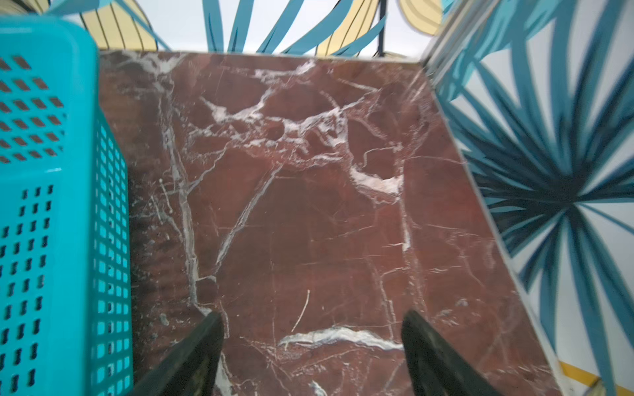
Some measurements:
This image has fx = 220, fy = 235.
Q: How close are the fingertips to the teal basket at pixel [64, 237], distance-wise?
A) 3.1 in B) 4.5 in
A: B
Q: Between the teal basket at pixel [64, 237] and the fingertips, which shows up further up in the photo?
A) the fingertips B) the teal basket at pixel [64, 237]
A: B
